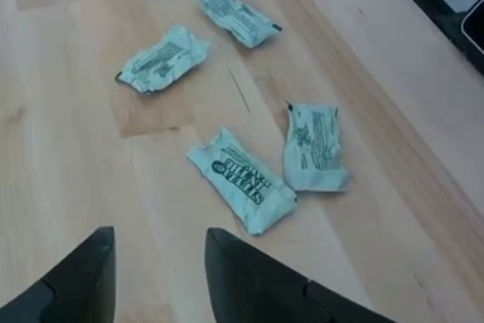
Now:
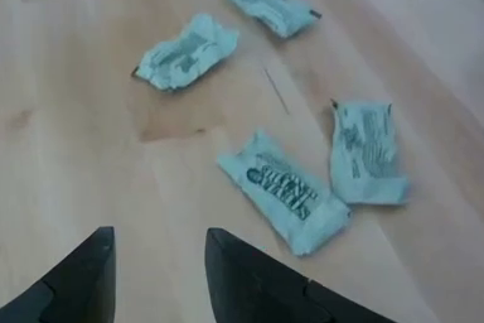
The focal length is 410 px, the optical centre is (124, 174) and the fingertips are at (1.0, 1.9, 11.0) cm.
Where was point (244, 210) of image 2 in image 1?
[209, 197]
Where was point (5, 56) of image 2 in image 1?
[3, 60]
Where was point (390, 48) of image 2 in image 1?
[340, 58]
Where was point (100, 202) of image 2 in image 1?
[86, 190]
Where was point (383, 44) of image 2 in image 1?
[335, 55]
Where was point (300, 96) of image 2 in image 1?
[261, 99]
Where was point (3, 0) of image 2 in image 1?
[1, 9]
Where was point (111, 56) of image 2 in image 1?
[97, 61]
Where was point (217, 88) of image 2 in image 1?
[189, 91]
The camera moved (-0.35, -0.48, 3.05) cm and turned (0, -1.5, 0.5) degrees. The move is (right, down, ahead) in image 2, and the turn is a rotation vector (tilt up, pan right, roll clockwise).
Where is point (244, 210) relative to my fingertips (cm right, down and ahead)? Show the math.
Same point in image 1: (209, 197)
Lens distortion: small
With the camera's turn undone = (209, 197) rotated by (0, 1.5, -0.5) degrees = (220, 196)
Parallax in x = 220 − 244 = -24 px
Pixels from centre = 220 − 124 = 96 px
Depth = (focal length × move right − pixels from centre × move ahead) / parallax = (410 × (-0.35) − 96 × 3.05) / (-24) = (-143.5 − 292.8) / (-24) = -436.3 / (-24) = 18.2 cm
Right of the camera = (x − centre x) × depth / focal length = (244 − 124) × 18.2 / 410 = 5.3 cm
Down from the camera = (y − centre y) × depth / focal length = (210 − 174) × 18.2 / 410 = 1.6 cm
From the fingertips = (right, down, depth) − fingertips = (5.3, 1.6, 18.2) − (1.0, 1.9, 11.0) = (4.3, -0.3, 7.2) cm
Between the fingers? no
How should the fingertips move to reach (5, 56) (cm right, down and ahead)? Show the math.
Same point in image 1: (3, 60)
Lens distortion: small
With the camera's turn undone = (3, 60) rotated by (0, 1.5, -0.5) degrees = (14, 62)
Parallax in x = 14 − 5 = 9 px, too small to triangulate
Estimated depth ≈ 23.2 cm
Right of the camera = (x − centre x) × depth / focal length = (5 − 124) × 23.2 / 410 = -6.7 cm
Down from the camera = (y − centre y) × depth / focal length = (56 − 174) × 23.2 / 410 = -6.7 cm
From the fingertips = (right, down, depth) − fingertips = (-6.7, -6.7, 23.2) − (1.0, 1.9, 11.0) = (-7.7, -8.6, 12.2) cm
Between the fingers? no
